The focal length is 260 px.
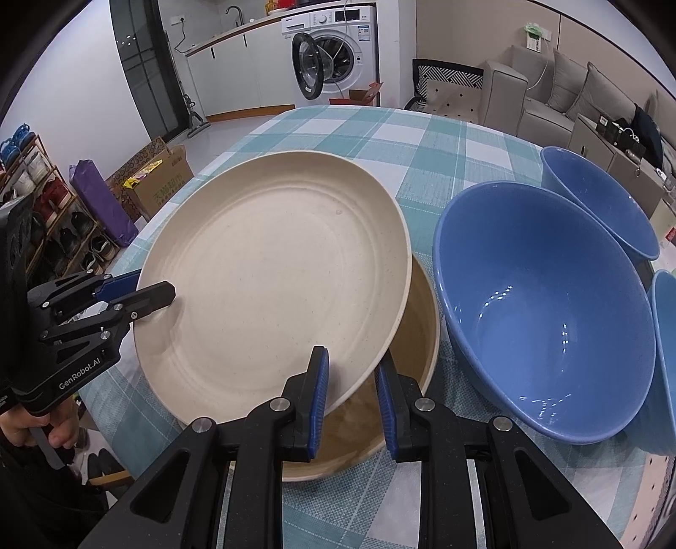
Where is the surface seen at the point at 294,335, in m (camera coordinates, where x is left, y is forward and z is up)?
(0.031, 0.143, -0.025)

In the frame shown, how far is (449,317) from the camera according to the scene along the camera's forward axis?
0.095 metres

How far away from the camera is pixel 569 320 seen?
14.5 cm

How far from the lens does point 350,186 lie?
165 mm

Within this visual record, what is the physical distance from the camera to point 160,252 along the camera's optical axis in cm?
16.7

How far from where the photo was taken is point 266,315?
15.2 cm

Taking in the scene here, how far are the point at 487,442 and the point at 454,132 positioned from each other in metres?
0.477

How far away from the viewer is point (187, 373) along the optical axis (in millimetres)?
139

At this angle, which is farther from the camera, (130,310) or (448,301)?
(130,310)

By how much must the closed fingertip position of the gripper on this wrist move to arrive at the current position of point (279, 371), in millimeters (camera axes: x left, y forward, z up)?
(41, 7, -8)

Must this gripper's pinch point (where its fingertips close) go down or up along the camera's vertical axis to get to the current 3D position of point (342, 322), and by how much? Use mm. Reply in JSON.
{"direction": "up", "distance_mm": 20}

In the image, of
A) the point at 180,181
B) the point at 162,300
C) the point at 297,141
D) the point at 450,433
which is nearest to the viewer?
the point at 450,433

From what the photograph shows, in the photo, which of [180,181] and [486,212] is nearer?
[486,212]

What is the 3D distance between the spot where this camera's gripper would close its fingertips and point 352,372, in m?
0.012

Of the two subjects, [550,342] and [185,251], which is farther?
[185,251]

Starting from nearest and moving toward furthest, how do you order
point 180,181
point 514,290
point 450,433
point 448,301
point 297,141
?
point 450,433
point 448,301
point 514,290
point 297,141
point 180,181

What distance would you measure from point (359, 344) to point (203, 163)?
5.949 ft

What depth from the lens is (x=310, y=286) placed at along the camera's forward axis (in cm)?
15.3

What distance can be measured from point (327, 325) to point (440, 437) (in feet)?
0.300

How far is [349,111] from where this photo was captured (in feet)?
1.457

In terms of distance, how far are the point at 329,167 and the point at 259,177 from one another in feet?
0.198

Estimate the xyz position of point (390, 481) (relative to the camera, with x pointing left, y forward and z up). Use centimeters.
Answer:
(-2.5, 13.0, -11.8)

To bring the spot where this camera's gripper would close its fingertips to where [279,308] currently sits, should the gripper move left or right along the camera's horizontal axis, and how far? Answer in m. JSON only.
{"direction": "left", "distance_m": 0.044}

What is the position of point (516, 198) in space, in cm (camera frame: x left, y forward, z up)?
(-11.9, 14.9, 6.7)

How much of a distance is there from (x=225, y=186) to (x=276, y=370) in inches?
5.95

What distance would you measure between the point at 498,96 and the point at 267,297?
4.576 ft

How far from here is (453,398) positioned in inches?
6.09
